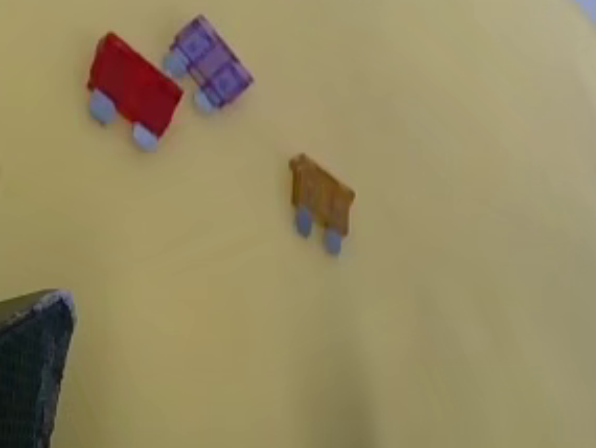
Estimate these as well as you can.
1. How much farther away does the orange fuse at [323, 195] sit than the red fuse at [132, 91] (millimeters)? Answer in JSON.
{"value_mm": 36}
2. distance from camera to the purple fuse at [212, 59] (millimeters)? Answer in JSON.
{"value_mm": 186}
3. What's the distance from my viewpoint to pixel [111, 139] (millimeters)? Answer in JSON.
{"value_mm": 158}
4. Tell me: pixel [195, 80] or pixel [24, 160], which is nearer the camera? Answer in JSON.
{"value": "pixel [24, 160]"}
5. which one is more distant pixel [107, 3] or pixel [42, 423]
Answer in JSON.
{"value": "pixel [107, 3]"}
